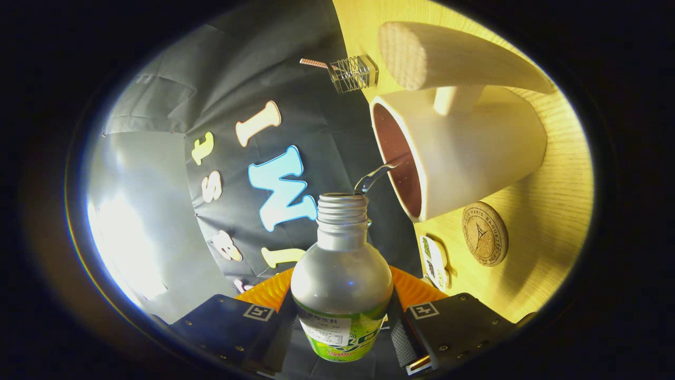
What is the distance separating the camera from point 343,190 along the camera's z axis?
64.5 cm

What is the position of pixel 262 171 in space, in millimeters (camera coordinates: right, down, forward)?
(-364, -131, 723)

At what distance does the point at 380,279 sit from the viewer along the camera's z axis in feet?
0.29

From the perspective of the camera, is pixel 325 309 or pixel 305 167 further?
pixel 305 167

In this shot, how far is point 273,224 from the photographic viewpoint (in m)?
0.73

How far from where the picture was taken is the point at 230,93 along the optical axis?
2.154 ft

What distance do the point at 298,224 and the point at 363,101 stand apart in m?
0.64

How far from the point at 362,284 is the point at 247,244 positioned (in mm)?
909

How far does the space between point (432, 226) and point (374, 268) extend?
27.9cm

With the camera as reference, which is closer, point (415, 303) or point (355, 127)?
point (415, 303)

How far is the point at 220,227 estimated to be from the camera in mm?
844

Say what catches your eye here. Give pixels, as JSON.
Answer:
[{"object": "light wooden table", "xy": [548, 243]}]

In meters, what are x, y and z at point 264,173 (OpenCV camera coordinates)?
(-0.351, -0.118, 0.721)

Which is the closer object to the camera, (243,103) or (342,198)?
(342,198)

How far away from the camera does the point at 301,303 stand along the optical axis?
8.3 cm

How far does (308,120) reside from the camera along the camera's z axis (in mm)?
650

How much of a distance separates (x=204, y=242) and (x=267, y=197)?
2.694ft

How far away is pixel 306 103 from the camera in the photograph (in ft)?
2.12
